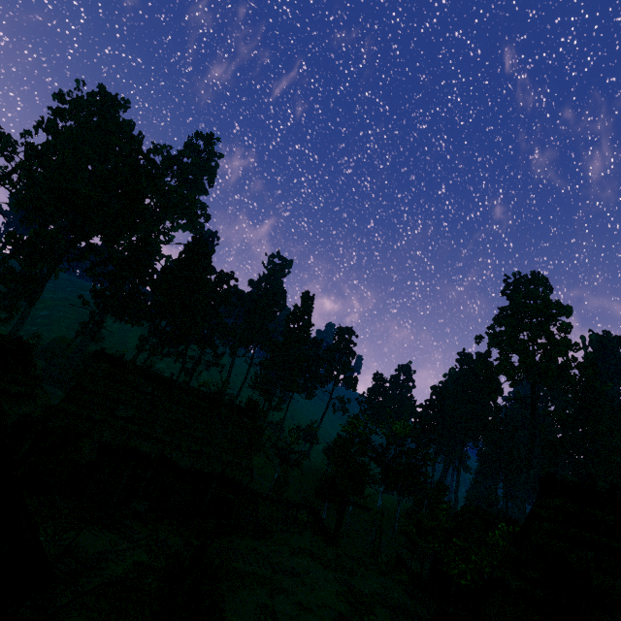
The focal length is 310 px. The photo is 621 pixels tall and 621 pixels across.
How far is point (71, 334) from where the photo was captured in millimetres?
71125

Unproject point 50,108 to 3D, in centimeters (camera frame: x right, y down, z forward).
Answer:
(-4814, -3753, 5759)

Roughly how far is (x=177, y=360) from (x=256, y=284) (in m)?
30.6

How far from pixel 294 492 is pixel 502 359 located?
47.9 meters

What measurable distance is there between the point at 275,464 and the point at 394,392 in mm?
37286

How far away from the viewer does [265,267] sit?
75312 millimetres

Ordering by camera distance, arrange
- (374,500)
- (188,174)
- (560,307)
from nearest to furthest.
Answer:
(374,500)
(560,307)
(188,174)

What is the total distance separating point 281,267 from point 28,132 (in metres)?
52.4

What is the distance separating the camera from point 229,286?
61.5m

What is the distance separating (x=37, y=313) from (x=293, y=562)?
8487cm

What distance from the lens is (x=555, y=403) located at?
228 ft

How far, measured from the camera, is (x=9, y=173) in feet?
171

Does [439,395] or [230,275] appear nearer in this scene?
[230,275]

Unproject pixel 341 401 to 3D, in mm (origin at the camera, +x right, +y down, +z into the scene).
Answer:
(6706, 19905, 68125)

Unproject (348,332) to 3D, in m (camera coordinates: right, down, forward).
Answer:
(8.93, 5.09, 72.38)

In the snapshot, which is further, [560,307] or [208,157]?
[208,157]

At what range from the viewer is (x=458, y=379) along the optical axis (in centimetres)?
7238

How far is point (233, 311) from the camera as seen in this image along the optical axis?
69562 millimetres

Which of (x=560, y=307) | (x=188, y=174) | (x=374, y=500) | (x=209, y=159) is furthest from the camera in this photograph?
(x=209, y=159)

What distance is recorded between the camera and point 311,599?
14.8 m

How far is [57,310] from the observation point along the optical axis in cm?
7831

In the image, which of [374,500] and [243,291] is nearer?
[374,500]

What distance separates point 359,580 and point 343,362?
49.9 m
